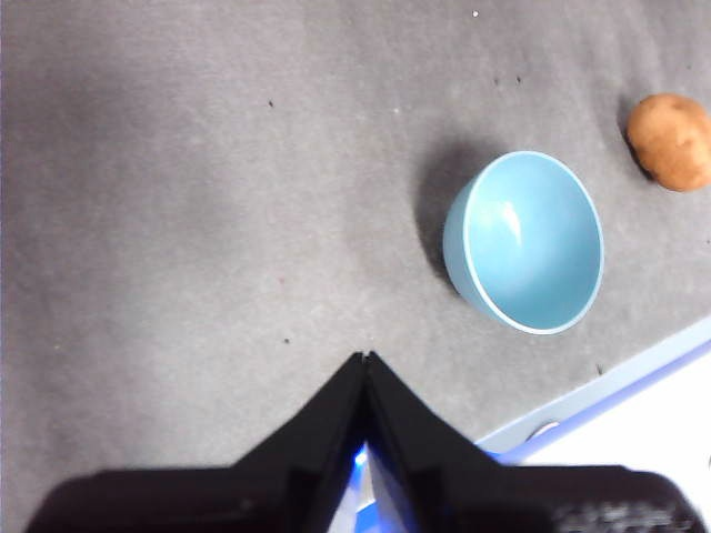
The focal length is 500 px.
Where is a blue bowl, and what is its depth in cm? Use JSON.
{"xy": [526, 240], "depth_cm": 38.6}
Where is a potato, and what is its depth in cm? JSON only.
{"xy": [671, 140], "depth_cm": 43.6}
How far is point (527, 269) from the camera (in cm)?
38.0
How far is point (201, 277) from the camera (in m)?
0.287
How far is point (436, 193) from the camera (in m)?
0.366
